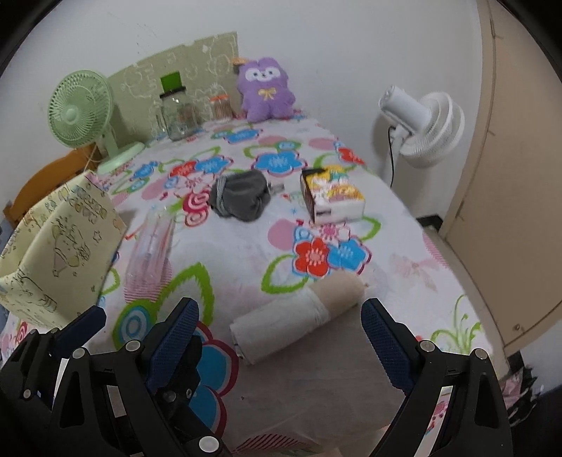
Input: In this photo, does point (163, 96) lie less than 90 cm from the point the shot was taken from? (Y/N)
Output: Y
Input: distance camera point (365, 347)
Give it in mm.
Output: 122
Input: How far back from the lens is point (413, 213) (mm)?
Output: 1046
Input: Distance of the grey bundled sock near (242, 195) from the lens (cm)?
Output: 19.8
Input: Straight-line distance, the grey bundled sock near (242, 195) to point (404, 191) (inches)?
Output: 39.2
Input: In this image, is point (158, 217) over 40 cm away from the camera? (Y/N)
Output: N
